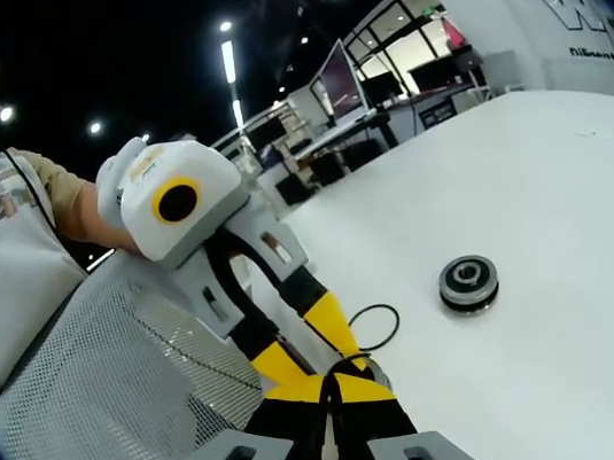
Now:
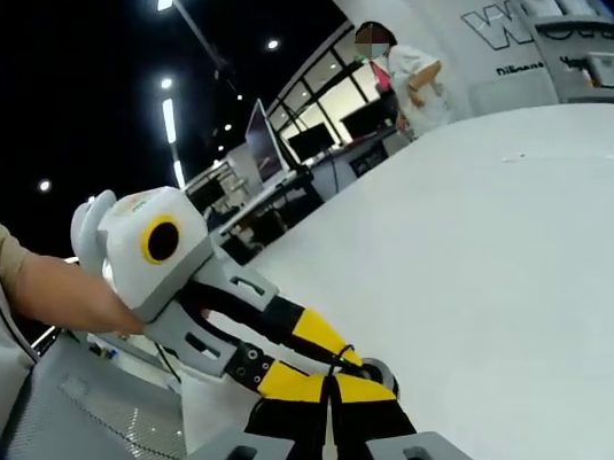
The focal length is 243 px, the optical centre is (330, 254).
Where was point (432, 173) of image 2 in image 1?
[510, 131]
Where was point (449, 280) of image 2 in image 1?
[534, 216]
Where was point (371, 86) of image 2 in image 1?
[441, 42]
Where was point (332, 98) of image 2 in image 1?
[399, 49]
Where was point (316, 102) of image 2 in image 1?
[383, 51]
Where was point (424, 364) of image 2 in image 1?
[518, 277]
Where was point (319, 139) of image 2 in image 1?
[388, 87]
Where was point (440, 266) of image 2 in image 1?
[525, 204]
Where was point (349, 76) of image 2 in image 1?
[418, 29]
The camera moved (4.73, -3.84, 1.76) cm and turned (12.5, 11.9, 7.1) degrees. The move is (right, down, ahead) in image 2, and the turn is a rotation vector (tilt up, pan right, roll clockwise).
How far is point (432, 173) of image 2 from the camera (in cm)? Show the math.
In image 1: (510, 131)
Lens distortion: too large to triangulate
Depth ≈ 44.0 cm
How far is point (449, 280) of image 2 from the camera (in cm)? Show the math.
In image 1: (534, 216)
Lens distortion: too large to triangulate
Depth ≈ 19.0 cm
